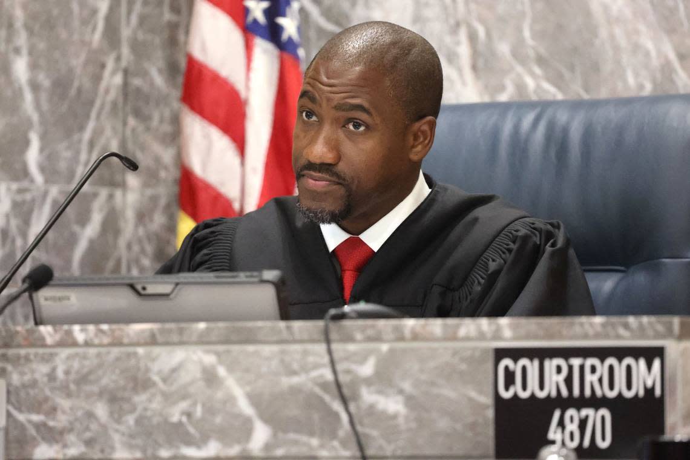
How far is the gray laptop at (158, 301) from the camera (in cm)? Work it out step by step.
Edges: (30, 303), (283, 295)
Actual span ≈ 29.0 cm
Apparent span = √((283 − 30)² + (303 − 295)²) = 253 px
Focal length ≈ 4040 px
Distance = focal length × actual span / apparent span = 4040 × 29.0 / 253 = 463.1 cm
